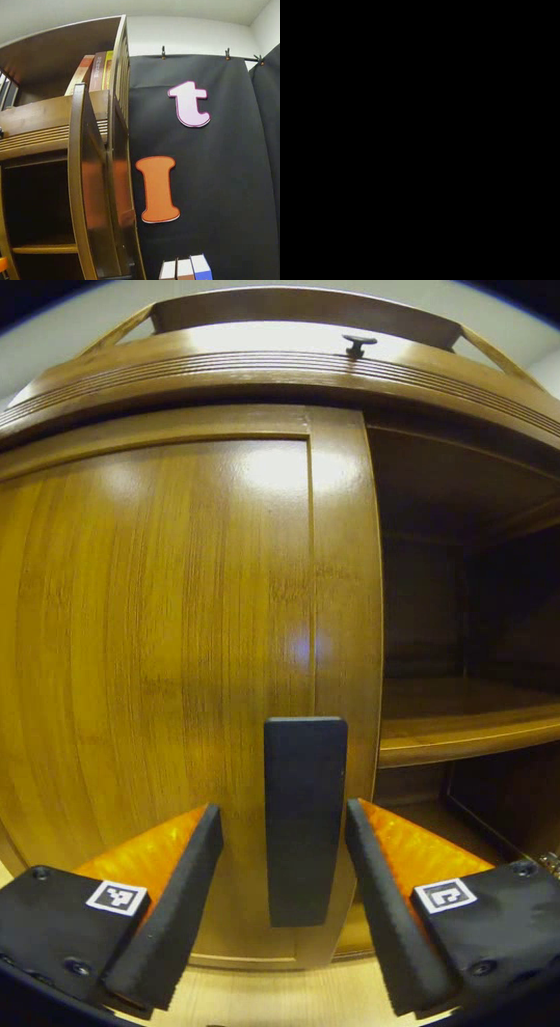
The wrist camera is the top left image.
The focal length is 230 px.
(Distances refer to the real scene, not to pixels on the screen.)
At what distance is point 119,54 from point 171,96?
0.564m

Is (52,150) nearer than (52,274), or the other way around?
(52,150)

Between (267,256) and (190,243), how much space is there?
0.414 meters

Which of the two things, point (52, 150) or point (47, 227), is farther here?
point (47, 227)

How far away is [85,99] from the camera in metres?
0.216

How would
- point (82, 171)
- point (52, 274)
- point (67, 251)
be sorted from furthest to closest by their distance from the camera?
point (52, 274) → point (67, 251) → point (82, 171)

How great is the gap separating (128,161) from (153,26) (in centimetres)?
217.8

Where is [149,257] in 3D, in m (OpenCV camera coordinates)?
(0.015, 0.606, 0.889)

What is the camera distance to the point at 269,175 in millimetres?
957

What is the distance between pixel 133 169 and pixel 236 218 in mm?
568

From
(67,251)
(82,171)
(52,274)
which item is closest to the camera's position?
(82,171)

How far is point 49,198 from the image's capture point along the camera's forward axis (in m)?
0.867

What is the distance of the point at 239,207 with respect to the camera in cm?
92.1

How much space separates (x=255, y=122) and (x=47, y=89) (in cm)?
110.3

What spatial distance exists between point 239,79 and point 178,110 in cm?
47.4

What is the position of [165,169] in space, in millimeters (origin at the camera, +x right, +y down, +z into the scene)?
(119, 154, 1022)

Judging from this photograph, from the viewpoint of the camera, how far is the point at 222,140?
3.488 feet

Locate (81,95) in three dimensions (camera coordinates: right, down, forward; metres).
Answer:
(-0.058, -0.051, 0.210)

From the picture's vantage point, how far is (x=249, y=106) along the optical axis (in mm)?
1127

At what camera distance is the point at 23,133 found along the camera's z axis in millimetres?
502

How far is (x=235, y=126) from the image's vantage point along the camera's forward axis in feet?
3.559

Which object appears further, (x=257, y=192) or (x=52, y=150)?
(x=257, y=192)

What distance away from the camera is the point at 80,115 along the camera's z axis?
0.203 m
